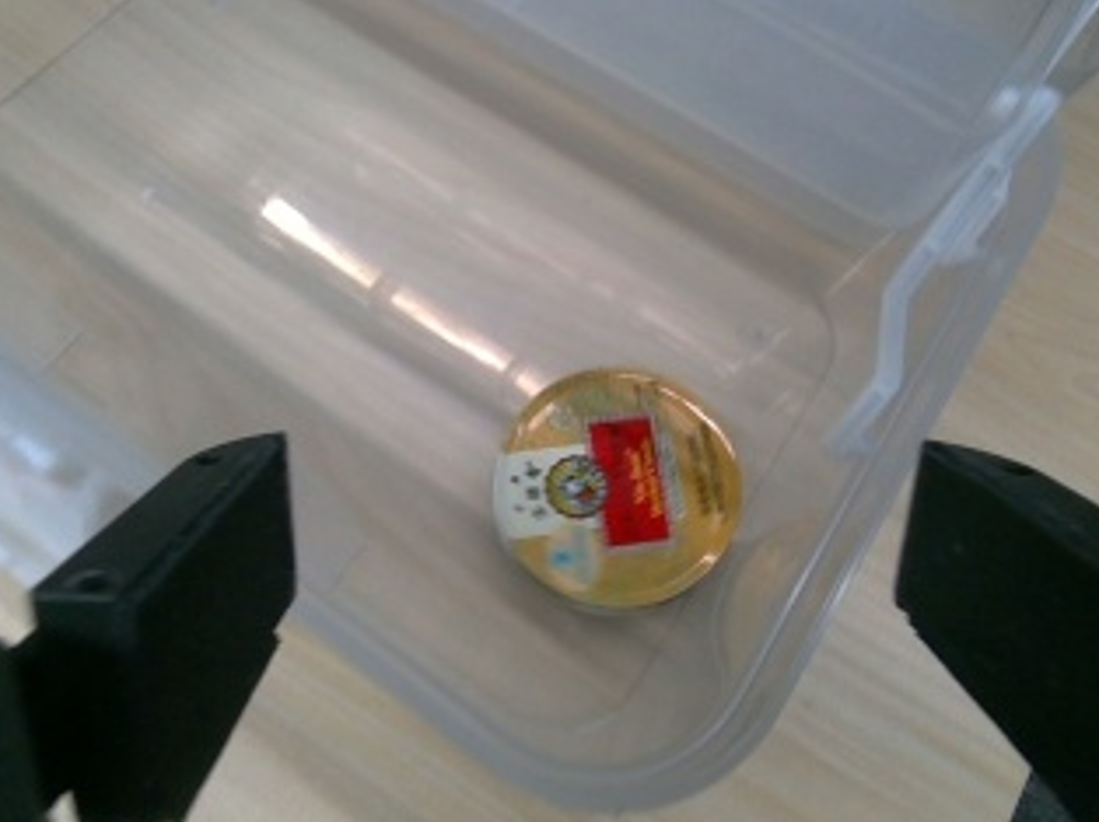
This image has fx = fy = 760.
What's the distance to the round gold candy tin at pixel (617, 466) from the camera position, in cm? 22.1 cm
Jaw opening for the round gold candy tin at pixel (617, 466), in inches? 2.8 in
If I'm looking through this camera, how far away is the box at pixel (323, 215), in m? 0.275 m
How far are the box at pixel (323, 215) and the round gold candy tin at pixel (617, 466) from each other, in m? 0.143 m
